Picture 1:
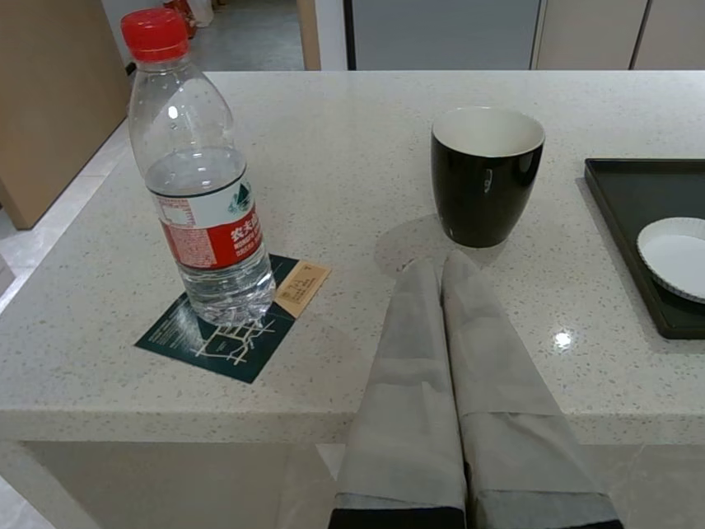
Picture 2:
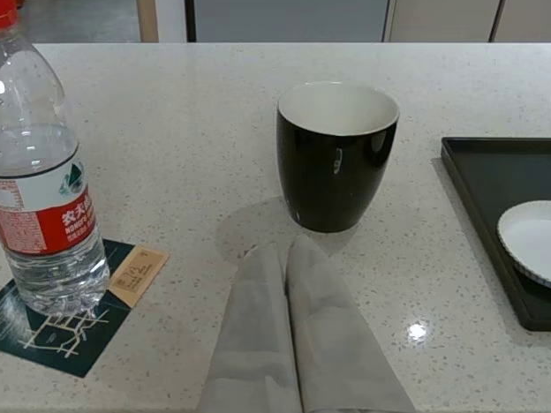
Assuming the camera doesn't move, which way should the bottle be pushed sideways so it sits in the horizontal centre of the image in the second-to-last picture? right
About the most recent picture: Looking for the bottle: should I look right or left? left
